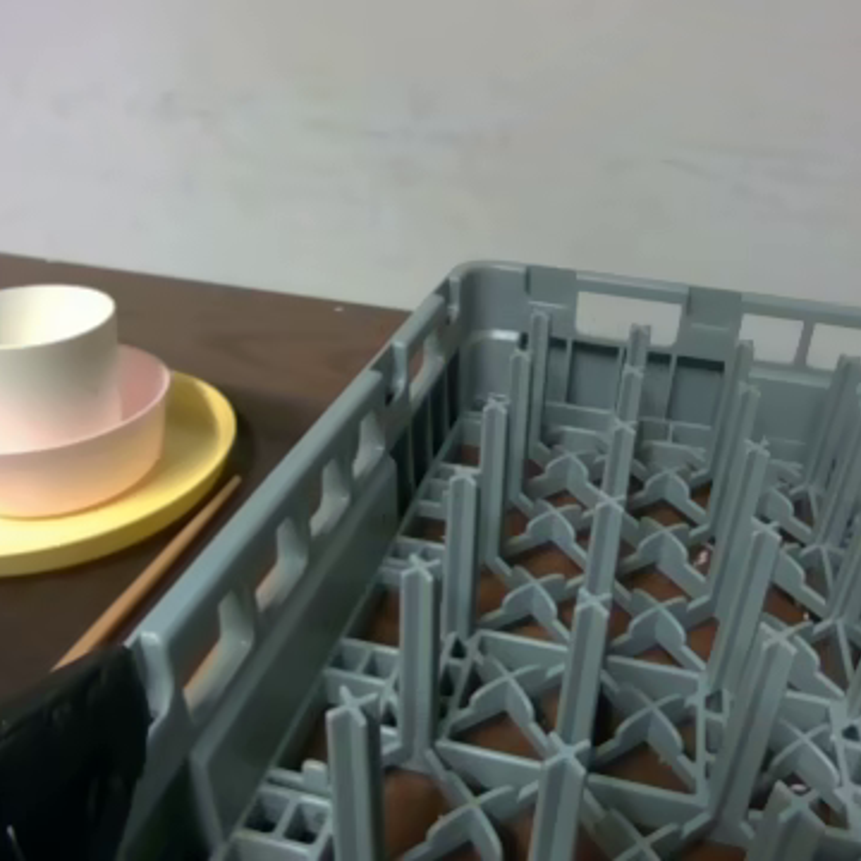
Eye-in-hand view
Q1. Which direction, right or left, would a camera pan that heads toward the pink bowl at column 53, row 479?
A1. left

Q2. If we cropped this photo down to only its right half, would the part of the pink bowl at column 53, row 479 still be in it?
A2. no

